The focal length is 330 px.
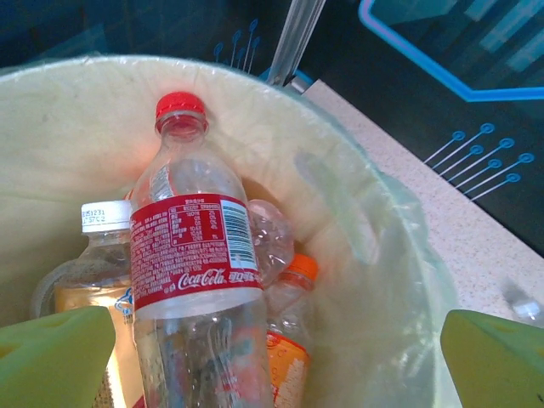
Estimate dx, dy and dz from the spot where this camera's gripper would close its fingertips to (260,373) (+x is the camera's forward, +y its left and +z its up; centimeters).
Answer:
(5.5, 0.6, -4.2)

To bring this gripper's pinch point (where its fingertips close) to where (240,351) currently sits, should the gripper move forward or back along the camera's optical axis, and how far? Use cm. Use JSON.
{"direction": "forward", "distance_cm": 5.0}

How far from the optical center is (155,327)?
141 mm

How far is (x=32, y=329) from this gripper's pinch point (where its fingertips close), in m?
0.06

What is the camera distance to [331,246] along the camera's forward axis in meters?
0.24

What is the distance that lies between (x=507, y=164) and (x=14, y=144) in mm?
623

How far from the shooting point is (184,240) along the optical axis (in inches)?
5.74

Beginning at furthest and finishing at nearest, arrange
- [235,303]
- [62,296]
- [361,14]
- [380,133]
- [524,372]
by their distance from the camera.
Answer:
[380,133]
[361,14]
[62,296]
[235,303]
[524,372]

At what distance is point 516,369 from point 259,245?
186 mm

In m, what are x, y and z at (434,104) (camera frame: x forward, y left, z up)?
(0.529, -0.262, 0.159)

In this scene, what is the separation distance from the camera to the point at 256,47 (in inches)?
20.21

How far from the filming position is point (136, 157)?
0.803ft

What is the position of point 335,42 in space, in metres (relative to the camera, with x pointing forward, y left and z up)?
(0.559, -0.108, 0.274)

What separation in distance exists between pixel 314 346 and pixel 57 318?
192mm

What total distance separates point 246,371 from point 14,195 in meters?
0.18

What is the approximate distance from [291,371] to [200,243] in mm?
119

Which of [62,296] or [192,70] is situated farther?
[192,70]

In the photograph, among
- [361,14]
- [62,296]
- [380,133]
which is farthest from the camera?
[380,133]

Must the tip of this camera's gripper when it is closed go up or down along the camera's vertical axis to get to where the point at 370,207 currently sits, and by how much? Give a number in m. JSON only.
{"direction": "up", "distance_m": 0.032}

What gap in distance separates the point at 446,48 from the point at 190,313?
50.4cm

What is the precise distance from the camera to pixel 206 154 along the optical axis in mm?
188

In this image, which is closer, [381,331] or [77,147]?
[381,331]

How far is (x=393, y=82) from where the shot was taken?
546 millimetres

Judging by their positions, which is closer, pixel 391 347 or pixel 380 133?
pixel 391 347

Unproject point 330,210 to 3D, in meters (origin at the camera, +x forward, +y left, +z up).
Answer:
(0.231, -0.041, -0.005)

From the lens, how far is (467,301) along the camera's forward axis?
0.52 m

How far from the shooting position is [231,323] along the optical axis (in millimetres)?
143
